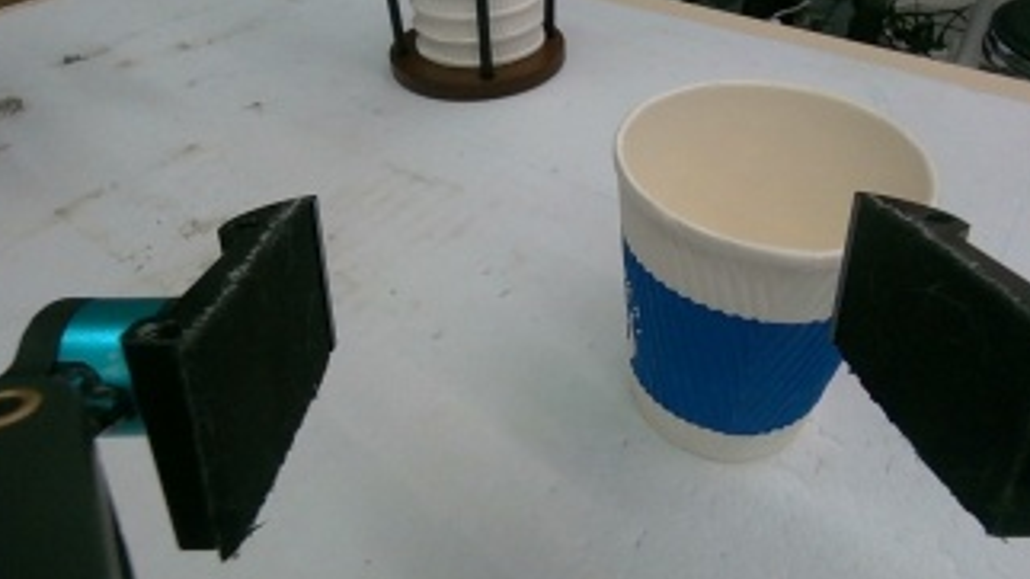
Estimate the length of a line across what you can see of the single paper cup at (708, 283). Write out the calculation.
Real size ≈ 10.4 cm
Opposite edges: (640, 405), (816, 93)
Size in the image = √((816 − 640)² + (405 − 93)²) = 358 px
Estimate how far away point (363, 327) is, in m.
0.26
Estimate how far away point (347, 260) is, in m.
0.29
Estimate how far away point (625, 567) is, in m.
0.19
